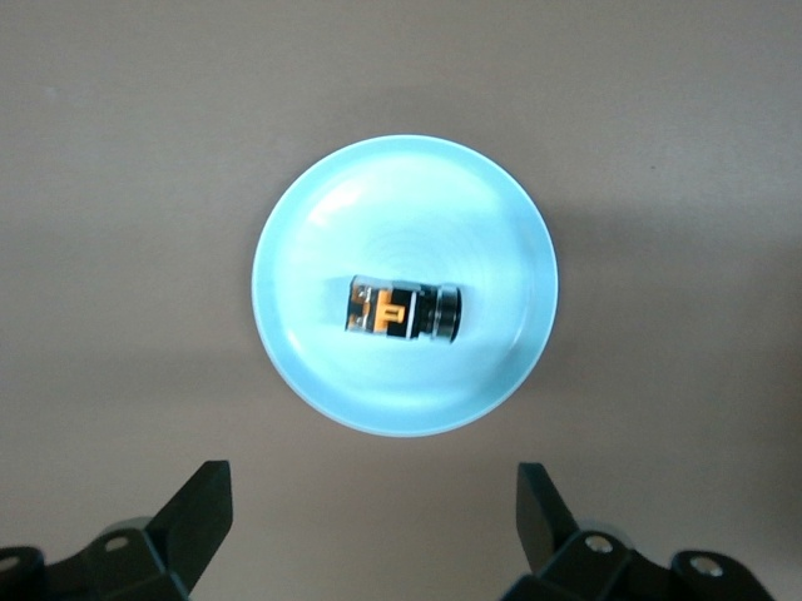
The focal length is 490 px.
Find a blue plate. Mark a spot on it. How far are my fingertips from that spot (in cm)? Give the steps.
Where the fingertips would meet: pixel (374, 489), depth: about 16.4 cm
Blue plate: pixel (394, 207), depth: about 29.7 cm
Ahead = object depth - fingertip depth = 29.7 - 16.4 = 13.3 cm
Right of the fingertips: about 0.4 cm
Down from the fingertips: about -12.3 cm
Distance = sqrt(ahead^2 + right^2 + down^2) = sqrt(13.3^2 + 0.4^2 + (-12.3)^2) = 18.1 cm
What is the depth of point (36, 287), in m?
0.311
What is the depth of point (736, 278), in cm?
31.5
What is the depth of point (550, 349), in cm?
32.4
